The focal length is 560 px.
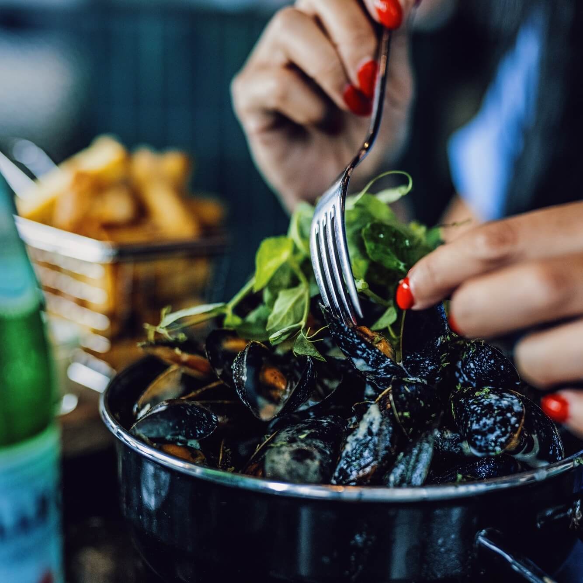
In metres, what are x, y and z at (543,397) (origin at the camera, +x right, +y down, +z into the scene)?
(0.20, 0.08, 0.45)

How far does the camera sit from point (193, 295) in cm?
120

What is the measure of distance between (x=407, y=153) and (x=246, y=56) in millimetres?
932

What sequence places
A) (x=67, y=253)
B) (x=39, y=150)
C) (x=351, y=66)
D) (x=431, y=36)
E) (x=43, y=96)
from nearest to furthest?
1. (x=351, y=66)
2. (x=67, y=253)
3. (x=39, y=150)
4. (x=43, y=96)
5. (x=431, y=36)

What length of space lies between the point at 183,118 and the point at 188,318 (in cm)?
207

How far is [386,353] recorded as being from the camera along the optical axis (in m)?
0.41

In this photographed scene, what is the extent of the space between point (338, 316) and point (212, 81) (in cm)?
224

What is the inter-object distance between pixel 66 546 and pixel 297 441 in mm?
310

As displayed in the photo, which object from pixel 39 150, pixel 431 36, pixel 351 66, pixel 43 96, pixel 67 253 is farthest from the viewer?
pixel 431 36

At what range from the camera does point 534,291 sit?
329 mm

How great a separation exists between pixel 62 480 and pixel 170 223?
0.65 meters

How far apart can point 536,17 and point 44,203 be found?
117 cm

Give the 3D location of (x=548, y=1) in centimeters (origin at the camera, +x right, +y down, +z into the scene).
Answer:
(57, -64, 125)

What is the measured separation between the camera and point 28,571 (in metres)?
0.35

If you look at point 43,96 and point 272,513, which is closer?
point 272,513

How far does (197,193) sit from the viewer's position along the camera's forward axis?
7.93 feet

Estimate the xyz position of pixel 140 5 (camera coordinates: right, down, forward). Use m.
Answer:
(-0.60, -1.15, 2.26)

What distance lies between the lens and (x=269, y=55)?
0.81 m

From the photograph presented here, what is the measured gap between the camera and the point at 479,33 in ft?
8.78

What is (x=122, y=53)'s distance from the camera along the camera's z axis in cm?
230

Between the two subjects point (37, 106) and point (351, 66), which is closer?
point (351, 66)

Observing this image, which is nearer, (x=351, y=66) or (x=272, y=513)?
(x=272, y=513)

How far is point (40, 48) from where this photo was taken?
7.09ft
